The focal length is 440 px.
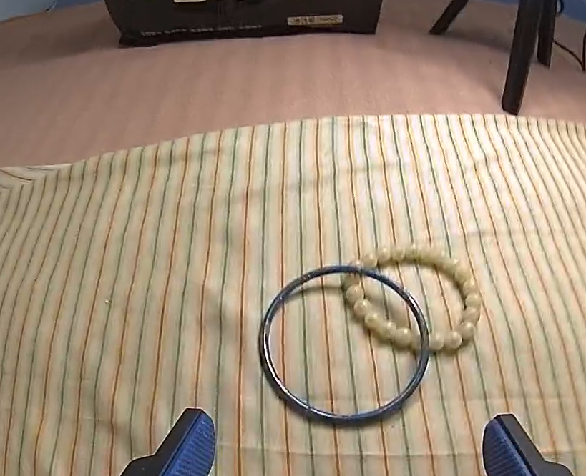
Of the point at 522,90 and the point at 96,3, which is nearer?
the point at 522,90

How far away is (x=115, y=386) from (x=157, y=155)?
138 mm

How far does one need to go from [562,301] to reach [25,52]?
1.662ft

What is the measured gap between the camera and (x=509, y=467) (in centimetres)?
8.3

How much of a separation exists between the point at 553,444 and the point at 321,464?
0.100 m

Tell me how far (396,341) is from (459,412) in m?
0.041

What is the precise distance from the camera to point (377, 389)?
168 millimetres

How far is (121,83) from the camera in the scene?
1.032 feet

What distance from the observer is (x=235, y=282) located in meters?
0.200

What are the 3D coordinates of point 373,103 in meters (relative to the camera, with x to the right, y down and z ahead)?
(0.053, -0.093, 0.291)

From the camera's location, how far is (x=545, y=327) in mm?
181

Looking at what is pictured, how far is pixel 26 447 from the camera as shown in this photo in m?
0.150

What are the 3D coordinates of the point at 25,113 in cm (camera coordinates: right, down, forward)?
(-21.6, -10.7, 29.9)

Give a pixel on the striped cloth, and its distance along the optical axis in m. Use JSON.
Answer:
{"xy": [57, 296], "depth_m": 0.195}

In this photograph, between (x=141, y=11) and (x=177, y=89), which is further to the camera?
(x=141, y=11)

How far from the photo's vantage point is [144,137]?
0.269m

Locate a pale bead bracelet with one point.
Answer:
(418, 303)

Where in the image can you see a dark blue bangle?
(343, 346)

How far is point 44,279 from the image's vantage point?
0.201 metres

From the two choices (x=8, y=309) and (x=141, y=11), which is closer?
(x=8, y=309)
